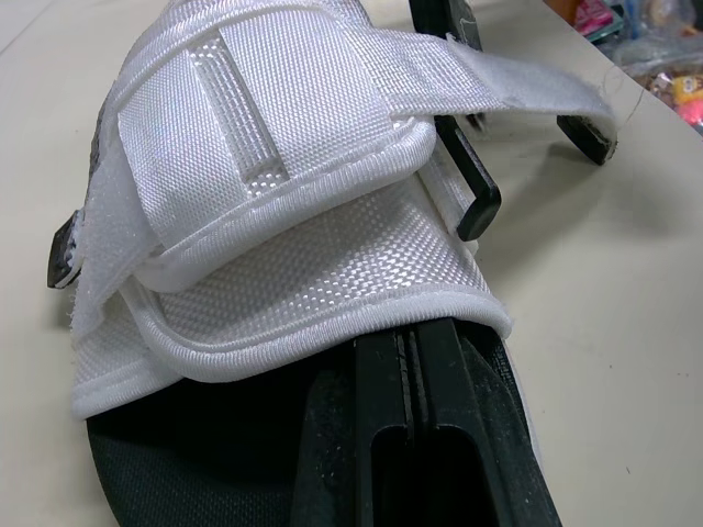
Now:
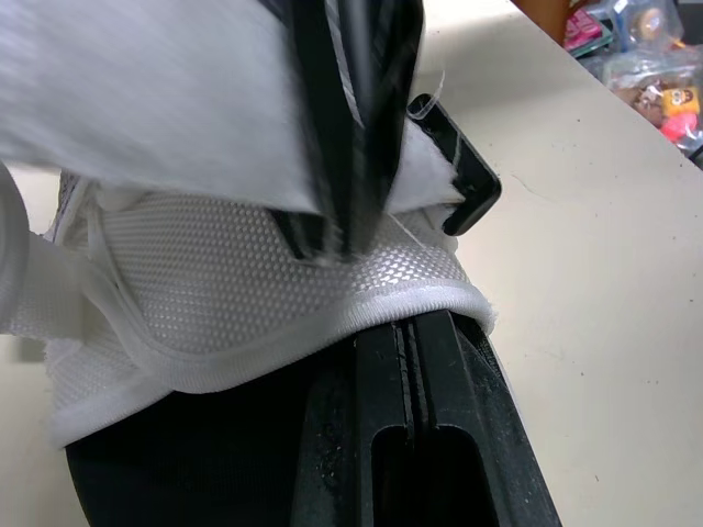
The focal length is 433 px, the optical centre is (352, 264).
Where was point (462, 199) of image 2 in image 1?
moved
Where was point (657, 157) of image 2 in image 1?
[679, 139]
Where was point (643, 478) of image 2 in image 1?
[672, 453]
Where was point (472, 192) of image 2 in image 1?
moved
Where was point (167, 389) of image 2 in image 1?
on the gripper
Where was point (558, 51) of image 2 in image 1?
[575, 34]
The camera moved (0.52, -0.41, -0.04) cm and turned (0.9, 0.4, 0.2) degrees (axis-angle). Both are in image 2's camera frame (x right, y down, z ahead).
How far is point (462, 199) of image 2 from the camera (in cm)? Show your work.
Match in image 1: it moved, so can't triangulate
Estimated depth: about 8.3 cm
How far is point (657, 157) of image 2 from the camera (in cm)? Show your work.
Match in image 1: (679, 139)
Lens distortion: small
Without the rotation = (679, 139) rotated by (-0.9, -0.4, -0.2) degrees = (672, 146)
Shift in x = 672 - 657 = 15 px
Pixels from centre = 672 - 352 = 320 px
Depth = (focal length * move right - pixels from centre * move ahead) / shift = (433 * 0.52 - 320 * (-0.04)) / 15 = (225.16 - (-12.8)) / 15 = 237.96 / 15 = 15.9 cm
